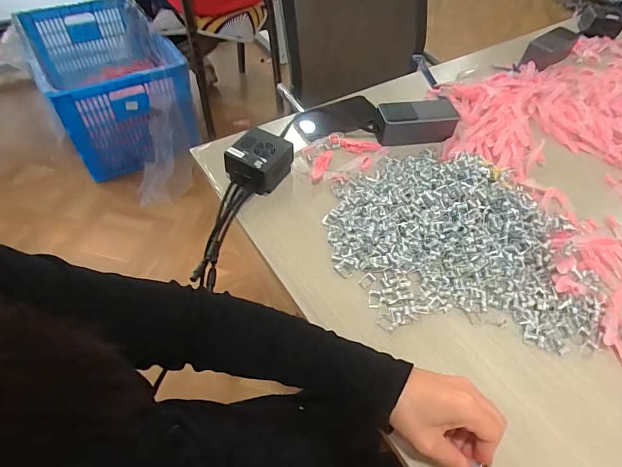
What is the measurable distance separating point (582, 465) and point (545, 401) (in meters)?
0.060

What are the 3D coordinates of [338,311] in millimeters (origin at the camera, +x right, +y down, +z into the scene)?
(32, 92, 457)

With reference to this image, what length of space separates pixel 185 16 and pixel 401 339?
133.1 centimetres

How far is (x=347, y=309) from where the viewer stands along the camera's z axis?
45.8cm

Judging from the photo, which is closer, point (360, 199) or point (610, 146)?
point (360, 199)

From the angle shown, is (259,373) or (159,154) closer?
(259,373)

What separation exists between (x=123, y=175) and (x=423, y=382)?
55.41 inches

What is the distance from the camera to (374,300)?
463 mm

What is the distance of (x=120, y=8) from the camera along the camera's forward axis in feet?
4.401

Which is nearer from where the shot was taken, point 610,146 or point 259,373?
point 259,373

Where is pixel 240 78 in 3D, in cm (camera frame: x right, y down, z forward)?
(-37.3, -82.3, 204.6)

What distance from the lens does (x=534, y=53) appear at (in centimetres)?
78.7

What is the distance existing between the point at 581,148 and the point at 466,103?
20.7 centimetres

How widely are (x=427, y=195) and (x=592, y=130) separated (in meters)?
0.363

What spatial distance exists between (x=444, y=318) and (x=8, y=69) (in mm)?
1783

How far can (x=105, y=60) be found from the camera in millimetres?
1562

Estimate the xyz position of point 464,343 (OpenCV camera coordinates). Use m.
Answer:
(0.174, 0.125, 0.438)

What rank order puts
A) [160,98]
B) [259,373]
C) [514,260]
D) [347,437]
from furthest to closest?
[160,98]
[347,437]
[514,260]
[259,373]

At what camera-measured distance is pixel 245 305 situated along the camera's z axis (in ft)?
1.319

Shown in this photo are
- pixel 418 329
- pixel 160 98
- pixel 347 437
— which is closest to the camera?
pixel 418 329

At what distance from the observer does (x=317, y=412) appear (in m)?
0.638

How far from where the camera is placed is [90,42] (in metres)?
1.435

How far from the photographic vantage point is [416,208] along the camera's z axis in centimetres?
51.9
